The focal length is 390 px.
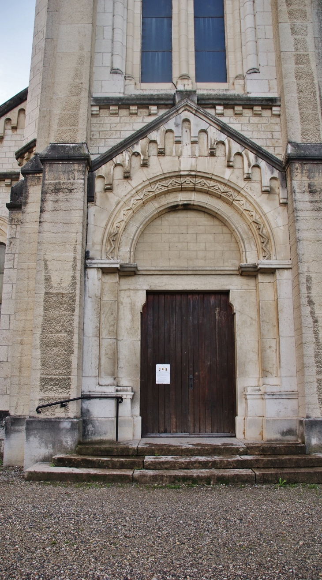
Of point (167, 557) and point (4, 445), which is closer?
point (167, 557)

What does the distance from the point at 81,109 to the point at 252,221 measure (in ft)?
12.4

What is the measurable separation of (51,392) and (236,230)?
4246mm

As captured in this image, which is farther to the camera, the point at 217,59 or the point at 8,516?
the point at 217,59

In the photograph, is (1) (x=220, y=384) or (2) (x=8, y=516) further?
(1) (x=220, y=384)

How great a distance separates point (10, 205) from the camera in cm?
768

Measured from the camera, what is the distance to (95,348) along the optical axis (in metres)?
6.63

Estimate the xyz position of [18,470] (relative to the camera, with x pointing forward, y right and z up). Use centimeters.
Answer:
(610, -223, -282)

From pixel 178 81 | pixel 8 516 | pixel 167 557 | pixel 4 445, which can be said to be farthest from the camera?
pixel 178 81

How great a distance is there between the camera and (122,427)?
646 cm

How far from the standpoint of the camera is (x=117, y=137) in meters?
7.80

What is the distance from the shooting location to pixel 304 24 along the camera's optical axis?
7.69m

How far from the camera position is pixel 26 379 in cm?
658

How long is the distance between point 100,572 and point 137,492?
1.80 metres

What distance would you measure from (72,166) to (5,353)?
12.2 ft

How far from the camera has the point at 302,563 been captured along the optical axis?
3307 millimetres

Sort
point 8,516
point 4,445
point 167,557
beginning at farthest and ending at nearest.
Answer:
1. point 4,445
2. point 8,516
3. point 167,557

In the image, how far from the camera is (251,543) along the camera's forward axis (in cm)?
364

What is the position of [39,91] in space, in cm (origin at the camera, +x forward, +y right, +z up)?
(816, -255, 415)

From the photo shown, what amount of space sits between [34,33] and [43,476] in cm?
904

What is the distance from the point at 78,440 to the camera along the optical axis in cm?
610

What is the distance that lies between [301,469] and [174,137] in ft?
19.5

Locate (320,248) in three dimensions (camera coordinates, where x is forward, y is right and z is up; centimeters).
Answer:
(663, 271, 71)
